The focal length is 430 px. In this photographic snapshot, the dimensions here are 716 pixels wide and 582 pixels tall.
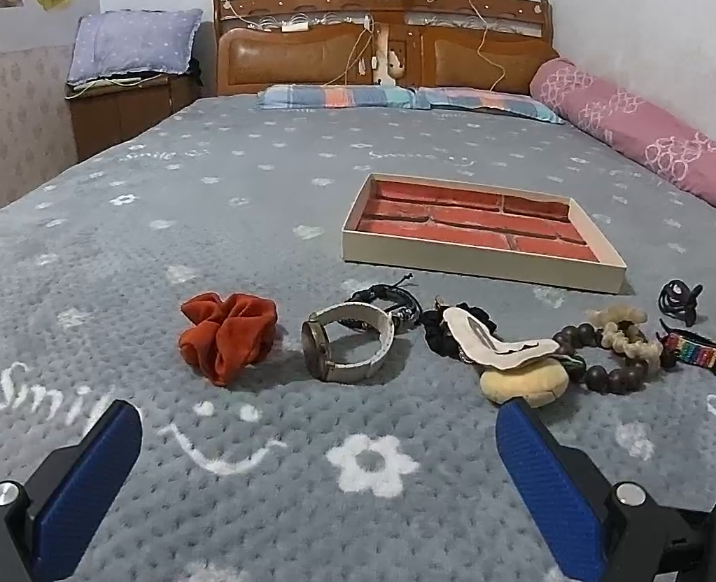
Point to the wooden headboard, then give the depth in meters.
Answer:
(379, 41), 1.861 meters

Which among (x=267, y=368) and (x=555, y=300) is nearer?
(x=267, y=368)

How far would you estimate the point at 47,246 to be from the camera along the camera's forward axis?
0.463 metres

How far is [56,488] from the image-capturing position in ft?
0.209

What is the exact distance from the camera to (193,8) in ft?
5.955

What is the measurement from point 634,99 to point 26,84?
8.217 feet

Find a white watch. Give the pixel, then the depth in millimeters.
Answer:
(348,342), 351 millimeters

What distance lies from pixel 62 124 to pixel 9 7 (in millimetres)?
697

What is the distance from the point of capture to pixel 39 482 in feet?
0.209

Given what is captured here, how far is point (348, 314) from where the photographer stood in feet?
1.137

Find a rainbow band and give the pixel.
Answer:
(693,352)

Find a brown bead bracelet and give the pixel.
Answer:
(607, 374)

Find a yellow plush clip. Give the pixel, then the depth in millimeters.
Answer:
[522,380], 261 millimeters

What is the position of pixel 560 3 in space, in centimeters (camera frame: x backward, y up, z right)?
(-171.3, 148.2, 111.0)

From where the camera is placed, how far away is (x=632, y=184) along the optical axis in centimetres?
85.4

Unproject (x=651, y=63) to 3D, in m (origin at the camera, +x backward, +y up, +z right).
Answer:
(-1.170, 0.828, 1.128)

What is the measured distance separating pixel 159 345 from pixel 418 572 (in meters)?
0.258

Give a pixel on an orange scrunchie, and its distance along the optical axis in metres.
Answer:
(227, 333), 0.283 metres

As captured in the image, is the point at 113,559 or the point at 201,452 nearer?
the point at 113,559

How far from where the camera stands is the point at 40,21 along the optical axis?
1.287m

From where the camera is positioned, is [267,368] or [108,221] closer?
[267,368]

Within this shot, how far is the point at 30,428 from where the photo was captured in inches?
8.62

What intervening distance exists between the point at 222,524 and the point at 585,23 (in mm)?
2262
